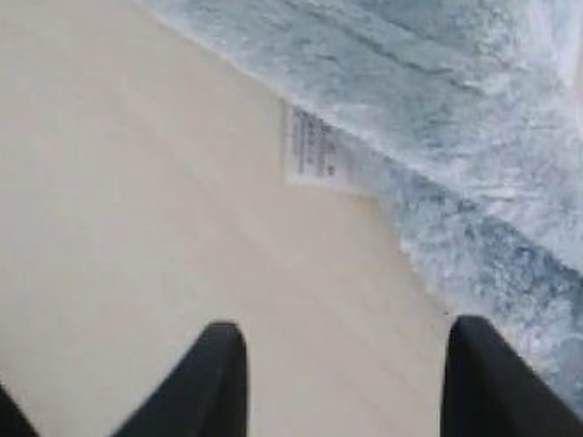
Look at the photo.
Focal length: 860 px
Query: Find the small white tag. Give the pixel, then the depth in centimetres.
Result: 313,144, 21.0 cm
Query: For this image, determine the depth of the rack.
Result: The camera can't see the rack from here.
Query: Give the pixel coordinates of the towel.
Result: 491,119
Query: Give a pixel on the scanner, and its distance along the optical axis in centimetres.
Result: I don't see any scanner in this image.
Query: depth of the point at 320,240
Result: 21.3 cm.
